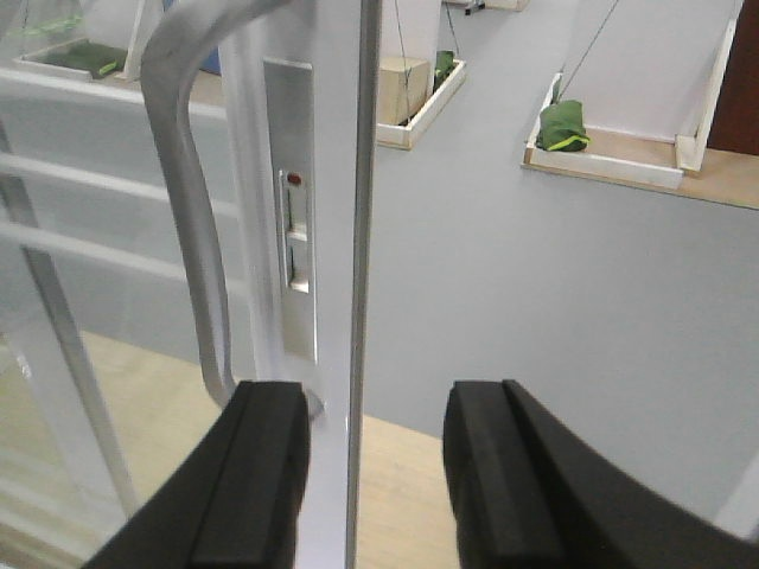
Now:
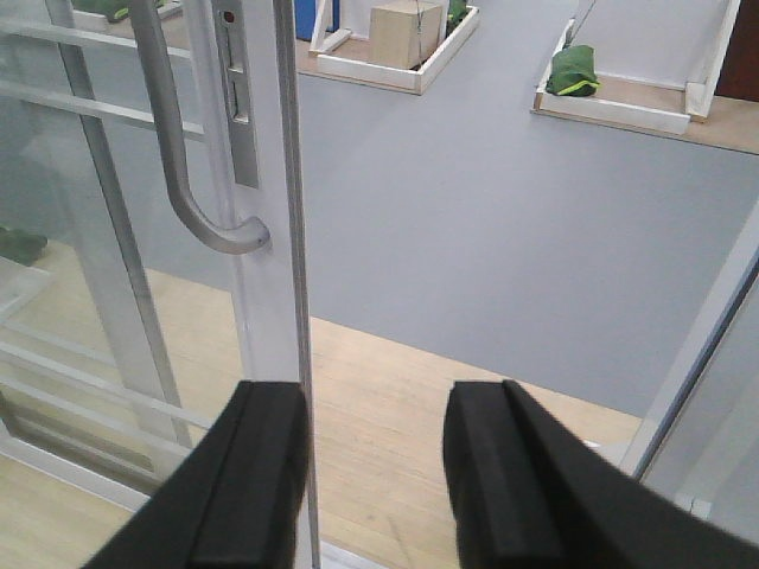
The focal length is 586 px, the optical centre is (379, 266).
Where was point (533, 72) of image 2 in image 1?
[521, 126]
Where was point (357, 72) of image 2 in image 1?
hidden
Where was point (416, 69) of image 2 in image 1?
[405, 124]
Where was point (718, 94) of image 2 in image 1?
[709, 146]
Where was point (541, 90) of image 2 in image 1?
[531, 145]
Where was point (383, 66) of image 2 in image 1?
hidden
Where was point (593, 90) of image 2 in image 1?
[584, 145]
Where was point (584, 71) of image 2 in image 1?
[573, 127]
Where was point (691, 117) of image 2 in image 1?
[684, 172]
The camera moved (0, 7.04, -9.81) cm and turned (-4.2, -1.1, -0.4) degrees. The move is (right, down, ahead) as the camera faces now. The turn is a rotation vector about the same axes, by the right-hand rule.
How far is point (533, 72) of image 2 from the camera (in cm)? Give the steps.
Same point in image 1: (521, 126)
Lens distortion: small
Corrected for the turn = (521, 126) rotated by (4.2, 1.1, 0.4) degrees = (537, 80)
Disparity in y = 80 - 72 = 8 px, too small to triangulate
Depth by eye ≈ 297.6 cm
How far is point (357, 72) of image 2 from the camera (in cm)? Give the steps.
Same point in image 1: hidden, so can't triangulate
Depth by eye ≈ 282.8 cm
